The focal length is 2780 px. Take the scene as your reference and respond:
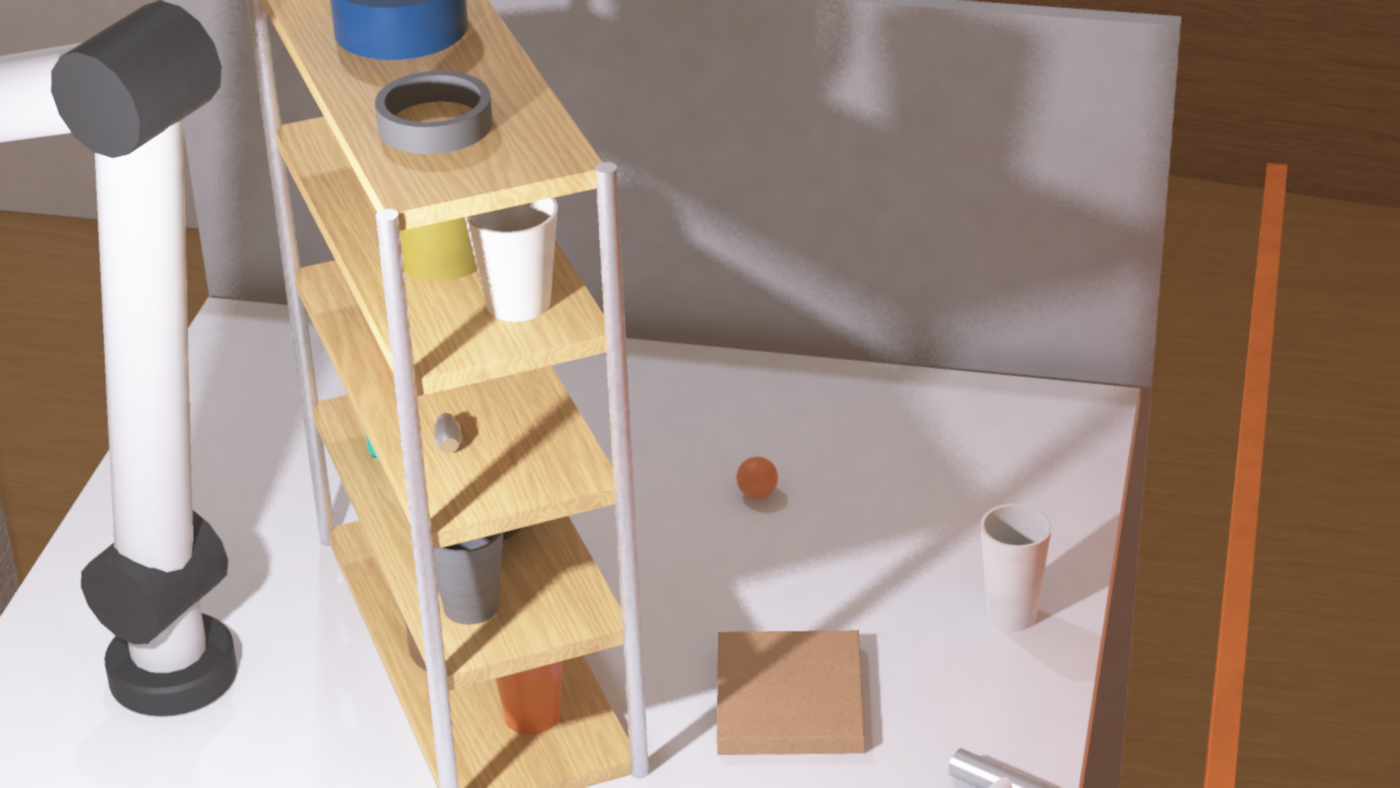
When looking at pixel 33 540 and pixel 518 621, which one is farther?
pixel 33 540

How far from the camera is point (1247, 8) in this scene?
4.843 metres

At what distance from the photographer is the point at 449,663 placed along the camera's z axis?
2376mm

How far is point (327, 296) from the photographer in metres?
2.571

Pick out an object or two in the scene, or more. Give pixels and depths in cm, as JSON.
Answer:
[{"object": "box", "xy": [789, 693], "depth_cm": 255.6}, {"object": "ball", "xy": [757, 477], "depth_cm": 280.6}]

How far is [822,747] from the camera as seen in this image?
98.98 inches

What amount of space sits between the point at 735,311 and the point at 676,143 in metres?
0.215

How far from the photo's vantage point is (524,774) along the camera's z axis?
97.83 inches

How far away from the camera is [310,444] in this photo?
271.8 cm

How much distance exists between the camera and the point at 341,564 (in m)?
2.746

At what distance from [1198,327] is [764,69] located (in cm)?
196.4

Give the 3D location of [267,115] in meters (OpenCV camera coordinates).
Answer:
(-0.389, -0.251, 2.506)

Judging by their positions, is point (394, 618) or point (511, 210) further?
point (394, 618)

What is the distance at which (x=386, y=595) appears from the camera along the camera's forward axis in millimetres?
2697

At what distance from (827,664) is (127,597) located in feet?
2.111

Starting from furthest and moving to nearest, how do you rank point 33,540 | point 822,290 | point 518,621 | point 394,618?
point 33,540 > point 822,290 > point 394,618 > point 518,621

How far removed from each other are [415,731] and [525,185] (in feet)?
2.095

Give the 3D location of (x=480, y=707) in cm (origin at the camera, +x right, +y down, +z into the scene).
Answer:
(-20.2, 28.8, 256.0)
